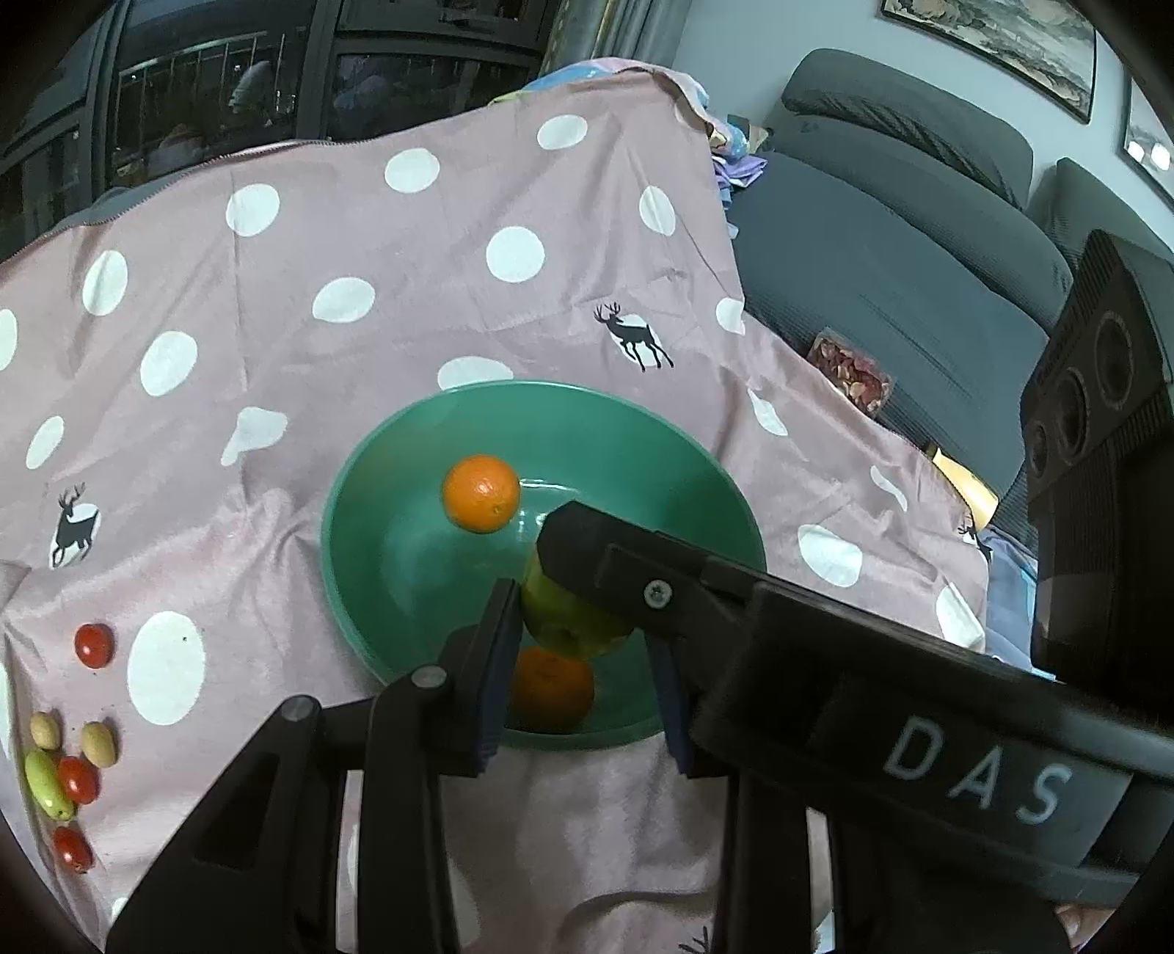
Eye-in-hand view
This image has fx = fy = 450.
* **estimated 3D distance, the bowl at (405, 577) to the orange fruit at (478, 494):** 2.5 inches.
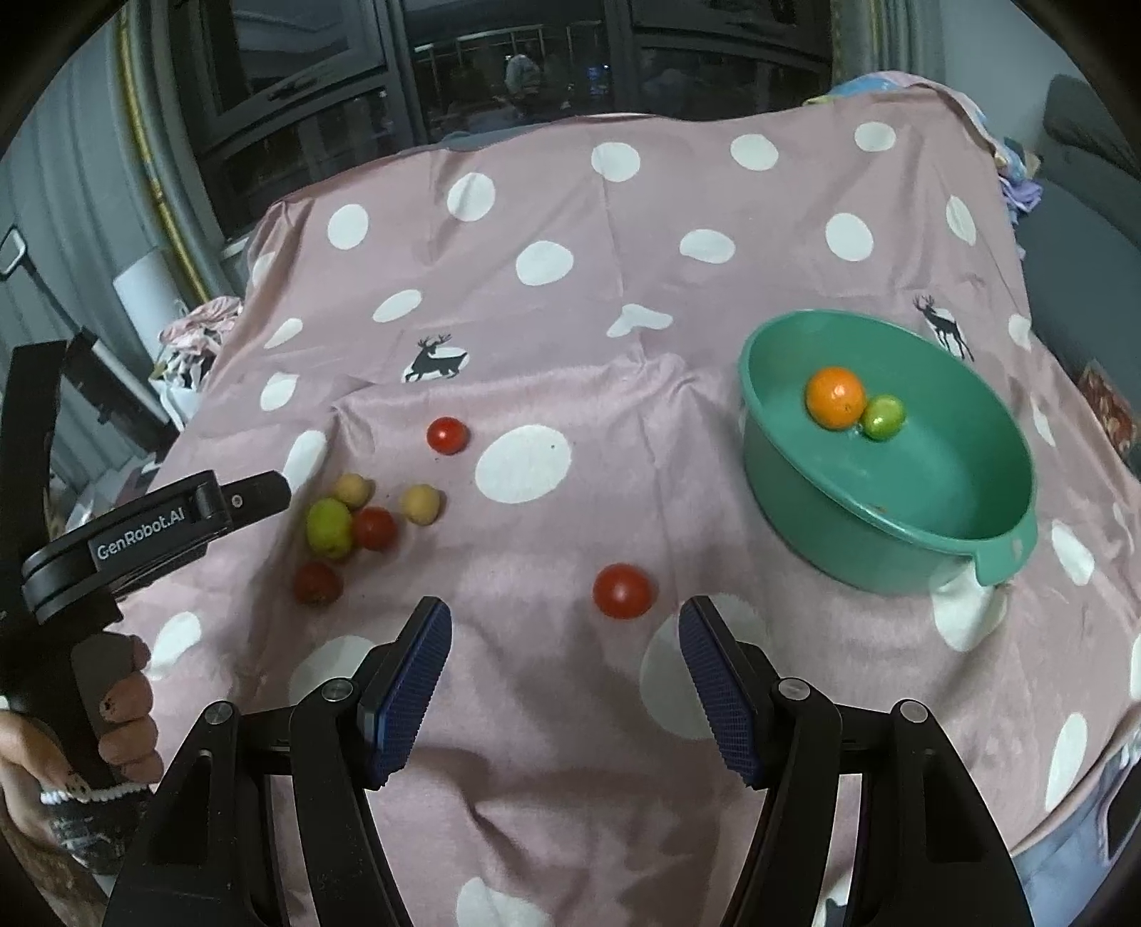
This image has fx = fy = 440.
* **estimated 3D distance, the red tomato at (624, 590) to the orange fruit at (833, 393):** 8.0 inches.
